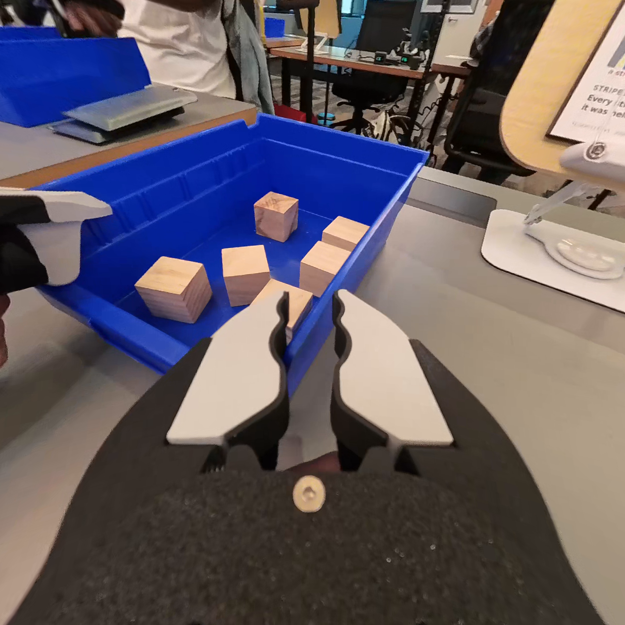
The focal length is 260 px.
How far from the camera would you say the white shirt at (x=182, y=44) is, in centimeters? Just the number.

81.0

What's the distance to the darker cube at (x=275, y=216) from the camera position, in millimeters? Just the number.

296

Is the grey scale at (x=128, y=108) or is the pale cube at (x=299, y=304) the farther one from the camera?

grey scale

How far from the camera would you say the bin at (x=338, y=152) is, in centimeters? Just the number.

30.2

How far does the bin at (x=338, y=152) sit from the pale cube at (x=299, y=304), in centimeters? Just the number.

20.7

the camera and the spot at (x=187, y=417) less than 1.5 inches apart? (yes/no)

no

